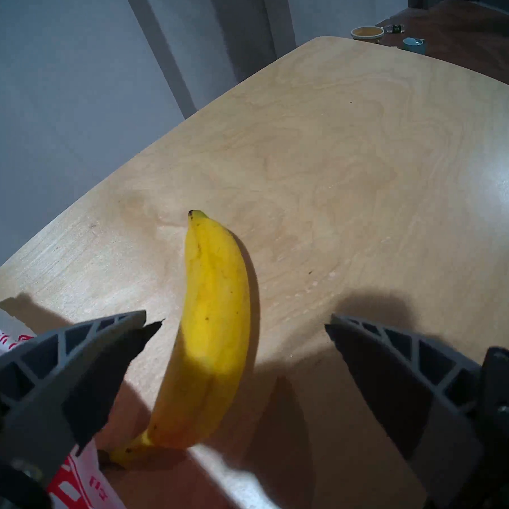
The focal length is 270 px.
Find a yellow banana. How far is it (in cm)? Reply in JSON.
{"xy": [212, 330], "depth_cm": 12.1}
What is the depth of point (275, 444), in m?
0.118
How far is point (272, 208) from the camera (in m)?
0.195
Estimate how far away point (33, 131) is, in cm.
104.8
